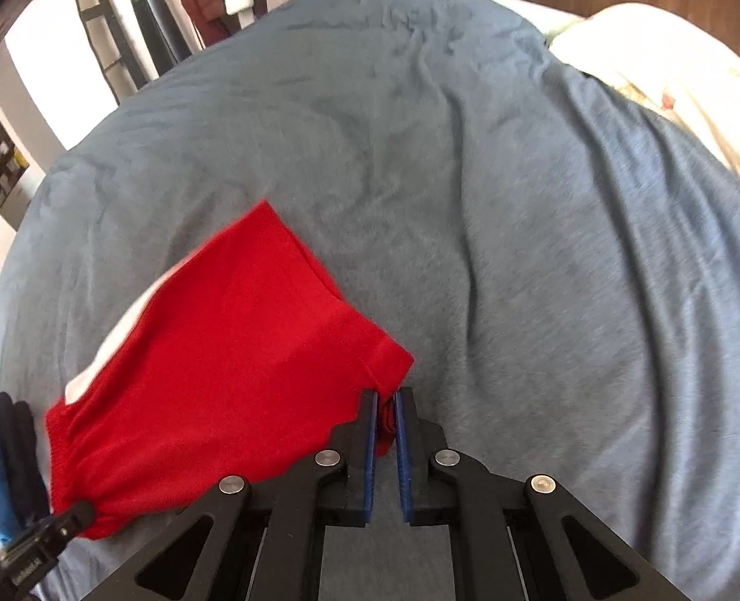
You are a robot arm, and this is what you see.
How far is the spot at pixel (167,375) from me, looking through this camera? 16.4 cm
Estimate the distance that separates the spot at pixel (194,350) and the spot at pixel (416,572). 17.2 cm
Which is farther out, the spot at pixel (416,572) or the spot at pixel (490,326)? the spot at pixel (490,326)
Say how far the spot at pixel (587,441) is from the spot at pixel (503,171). 19.7 cm
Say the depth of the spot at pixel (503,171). 21.5 cm
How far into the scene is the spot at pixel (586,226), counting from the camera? 18.1 cm
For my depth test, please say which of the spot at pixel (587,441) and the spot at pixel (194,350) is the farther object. the spot at pixel (194,350)
